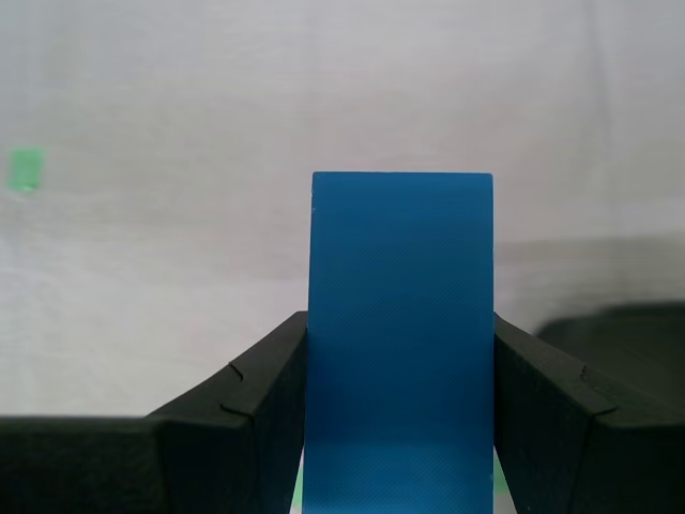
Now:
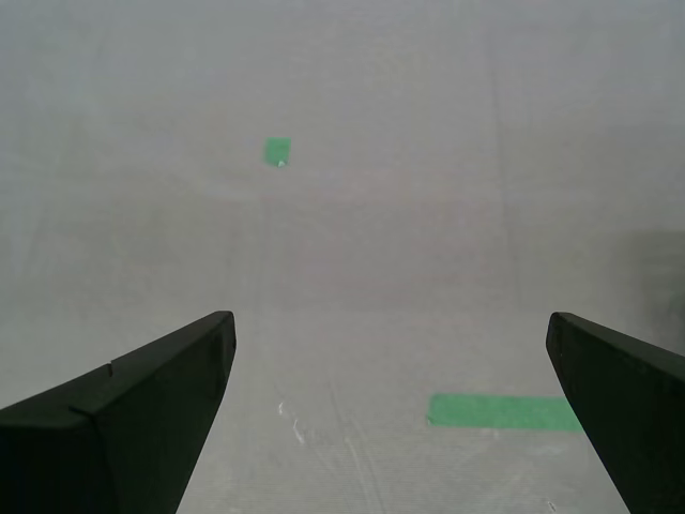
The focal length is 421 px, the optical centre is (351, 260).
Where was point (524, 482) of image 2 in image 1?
out of view
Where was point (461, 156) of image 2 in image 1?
[262, 157]
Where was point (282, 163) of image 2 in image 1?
[33, 187]
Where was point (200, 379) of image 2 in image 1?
on the gripper
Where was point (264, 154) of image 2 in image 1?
[7, 175]
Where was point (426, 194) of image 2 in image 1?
[215, 216]
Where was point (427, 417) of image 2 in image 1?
hidden
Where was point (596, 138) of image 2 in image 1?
[440, 115]
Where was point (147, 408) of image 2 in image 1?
on the gripper
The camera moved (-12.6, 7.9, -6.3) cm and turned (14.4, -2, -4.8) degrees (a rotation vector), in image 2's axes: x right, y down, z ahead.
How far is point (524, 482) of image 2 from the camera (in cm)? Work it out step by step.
In image 1: out of view, so can't triangulate
Depth by eye ≈ 23.7 cm
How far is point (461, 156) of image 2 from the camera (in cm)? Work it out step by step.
In image 1: (262, 157)
Lens distortion: small
Corrected for the turn = (262, 157) rotated by (-14.4, 2, 4.8) degrees = (284, 259)
Shift in x = 284 - 461 = -177 px
Pixels from centre = 284 - 351 = -67 px
Depth = (focal length × move right - pixels from centre × move ahead) / shift = (421 × (-12.6) - (-67) × (-6.3)) / (-177) = (-5304.6 - 422.1) / (-177) = -5726.7 / (-177) = 32.4 cm
